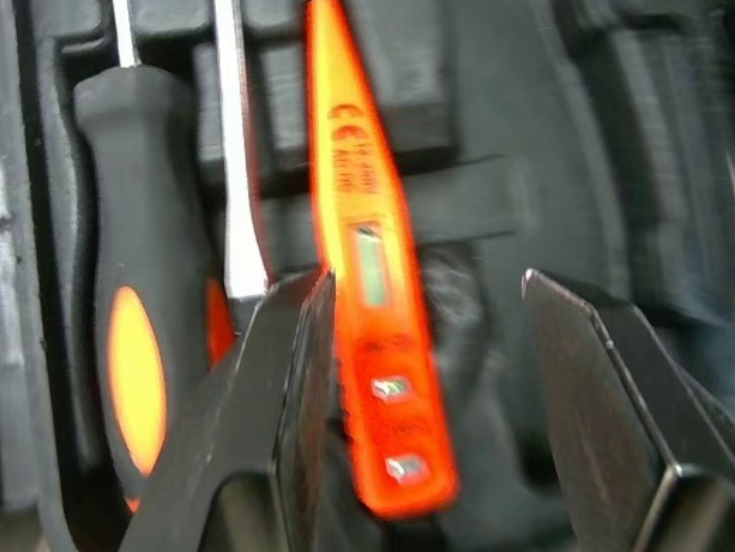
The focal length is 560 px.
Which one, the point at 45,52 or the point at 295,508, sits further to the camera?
the point at 45,52

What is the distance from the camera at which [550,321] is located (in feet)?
0.353

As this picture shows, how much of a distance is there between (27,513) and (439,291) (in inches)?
3.52

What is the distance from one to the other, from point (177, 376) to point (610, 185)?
0.105 meters

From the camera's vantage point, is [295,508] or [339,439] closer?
[295,508]

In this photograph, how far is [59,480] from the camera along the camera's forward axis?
10.4 cm

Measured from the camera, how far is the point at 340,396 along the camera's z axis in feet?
0.381

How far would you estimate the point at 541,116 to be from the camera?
0.442 feet

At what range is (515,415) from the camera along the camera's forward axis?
121 millimetres

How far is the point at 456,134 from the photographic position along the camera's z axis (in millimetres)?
124

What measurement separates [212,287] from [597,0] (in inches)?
4.05

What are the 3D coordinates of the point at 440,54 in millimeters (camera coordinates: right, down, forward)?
(16, -47, 116)

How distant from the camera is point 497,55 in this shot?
137mm

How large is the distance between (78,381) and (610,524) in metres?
0.097

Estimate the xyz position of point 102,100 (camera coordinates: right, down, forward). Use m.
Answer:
(-0.054, -0.036, 0.114)

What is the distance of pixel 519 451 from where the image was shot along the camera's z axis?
0.119 m

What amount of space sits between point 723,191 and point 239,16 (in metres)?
0.109

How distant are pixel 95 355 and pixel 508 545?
0.299 feet

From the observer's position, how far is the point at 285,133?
0.398 feet

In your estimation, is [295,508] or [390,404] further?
[390,404]

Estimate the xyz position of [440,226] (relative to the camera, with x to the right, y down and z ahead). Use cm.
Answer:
(1.8, -1.2, 13.2)
